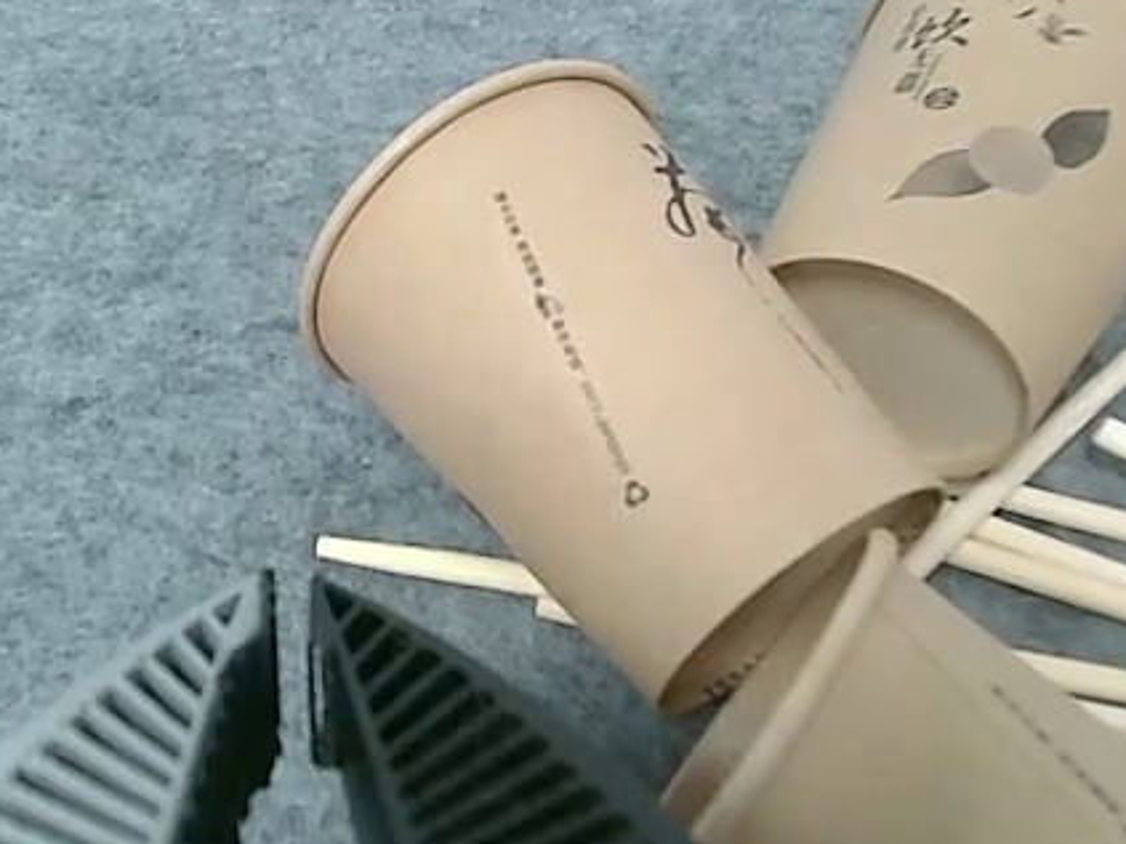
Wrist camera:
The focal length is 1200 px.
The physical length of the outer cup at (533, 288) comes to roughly 9 cm.
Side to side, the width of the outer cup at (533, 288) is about 6 cm.
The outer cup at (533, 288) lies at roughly 17 cm from the camera.
